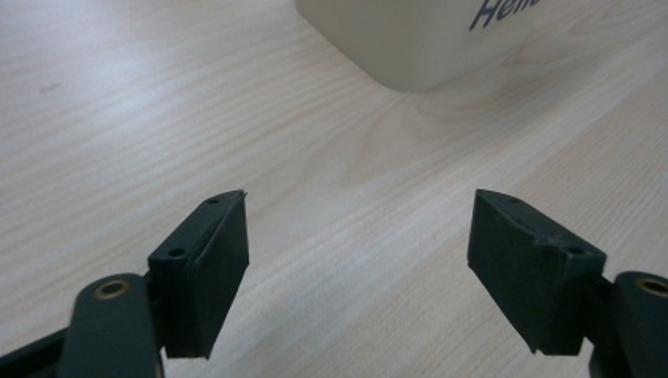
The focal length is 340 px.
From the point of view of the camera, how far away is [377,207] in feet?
0.550

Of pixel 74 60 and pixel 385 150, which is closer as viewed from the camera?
pixel 385 150

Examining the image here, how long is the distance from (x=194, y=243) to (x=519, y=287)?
0.239 feet

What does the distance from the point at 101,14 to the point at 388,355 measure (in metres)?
0.284

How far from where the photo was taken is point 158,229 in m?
0.152

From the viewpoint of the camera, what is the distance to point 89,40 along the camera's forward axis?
22.2cm

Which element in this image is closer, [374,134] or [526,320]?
[526,320]

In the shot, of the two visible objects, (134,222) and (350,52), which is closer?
(134,222)

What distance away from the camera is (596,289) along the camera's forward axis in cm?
6.7

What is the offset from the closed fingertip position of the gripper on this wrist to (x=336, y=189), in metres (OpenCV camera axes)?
(-0.008, -0.007, 0.058)

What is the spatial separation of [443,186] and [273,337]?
0.110m

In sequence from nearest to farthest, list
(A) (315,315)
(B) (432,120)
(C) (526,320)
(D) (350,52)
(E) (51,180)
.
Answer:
(C) (526,320), (A) (315,315), (E) (51,180), (B) (432,120), (D) (350,52)

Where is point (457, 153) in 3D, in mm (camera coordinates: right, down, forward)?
(69, -20, 191)

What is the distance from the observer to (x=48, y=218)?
0.151 metres

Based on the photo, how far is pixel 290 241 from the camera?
154 mm

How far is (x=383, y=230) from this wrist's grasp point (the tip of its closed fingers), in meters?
0.051

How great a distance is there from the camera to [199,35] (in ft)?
0.769

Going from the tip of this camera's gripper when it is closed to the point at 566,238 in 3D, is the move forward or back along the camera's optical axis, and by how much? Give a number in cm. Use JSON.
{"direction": "back", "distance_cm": 4.3}

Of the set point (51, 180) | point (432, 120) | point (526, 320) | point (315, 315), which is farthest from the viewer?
point (432, 120)

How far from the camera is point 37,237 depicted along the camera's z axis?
0.478ft

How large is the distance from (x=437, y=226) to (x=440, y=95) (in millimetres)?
96

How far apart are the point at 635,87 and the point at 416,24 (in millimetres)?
184

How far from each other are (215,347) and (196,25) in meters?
0.215

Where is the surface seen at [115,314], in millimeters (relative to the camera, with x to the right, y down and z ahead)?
(-37, 21, 58)

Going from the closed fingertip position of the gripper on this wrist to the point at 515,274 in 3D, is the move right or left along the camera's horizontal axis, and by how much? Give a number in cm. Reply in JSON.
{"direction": "right", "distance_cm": 3.3}

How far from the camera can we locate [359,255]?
6.01 inches

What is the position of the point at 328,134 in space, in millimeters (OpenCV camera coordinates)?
(-3, -31, 192)
